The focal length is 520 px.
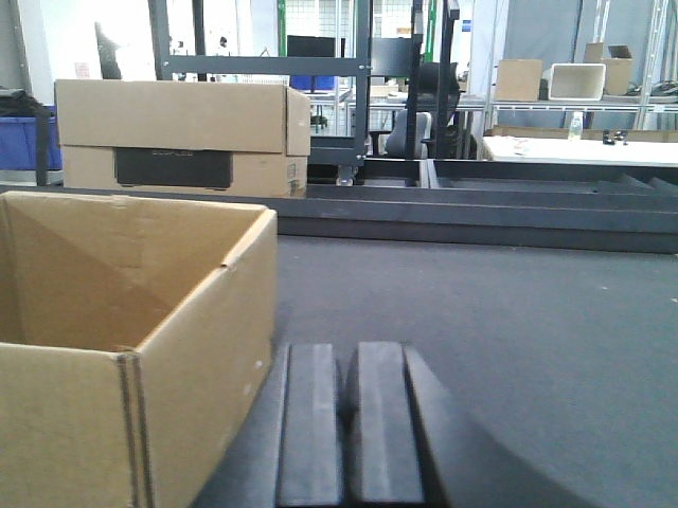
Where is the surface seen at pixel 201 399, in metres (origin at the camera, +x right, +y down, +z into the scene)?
(-0.097, 0.117, 0.376)

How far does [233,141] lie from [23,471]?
803 mm

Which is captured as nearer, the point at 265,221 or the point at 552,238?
the point at 265,221

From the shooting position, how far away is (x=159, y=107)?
103.2 cm

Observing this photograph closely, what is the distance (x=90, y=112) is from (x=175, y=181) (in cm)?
20.6

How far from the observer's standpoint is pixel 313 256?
3.056ft

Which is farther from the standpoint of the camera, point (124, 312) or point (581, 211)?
point (581, 211)

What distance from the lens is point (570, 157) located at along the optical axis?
81.71 inches

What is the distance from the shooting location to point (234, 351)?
447 mm

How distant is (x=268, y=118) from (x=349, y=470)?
0.991 meters

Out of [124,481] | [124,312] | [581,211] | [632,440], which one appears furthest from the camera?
[581,211]

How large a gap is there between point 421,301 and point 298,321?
190 millimetres

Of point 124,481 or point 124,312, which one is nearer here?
point 124,481

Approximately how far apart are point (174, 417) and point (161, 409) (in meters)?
0.024

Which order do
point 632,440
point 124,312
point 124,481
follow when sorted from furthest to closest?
point 124,312 → point 632,440 → point 124,481

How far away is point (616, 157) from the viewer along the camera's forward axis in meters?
2.106

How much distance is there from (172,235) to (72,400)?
12.74 inches

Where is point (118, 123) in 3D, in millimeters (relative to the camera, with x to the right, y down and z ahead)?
(-435, -225, 1047)

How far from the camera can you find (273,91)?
39.62 inches

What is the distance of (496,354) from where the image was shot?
0.647 metres

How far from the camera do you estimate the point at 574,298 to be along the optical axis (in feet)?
2.599

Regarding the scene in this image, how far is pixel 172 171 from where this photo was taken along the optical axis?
1.077 metres

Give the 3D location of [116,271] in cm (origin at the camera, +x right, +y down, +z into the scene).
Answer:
(-25.8, 4.1, 61.5)
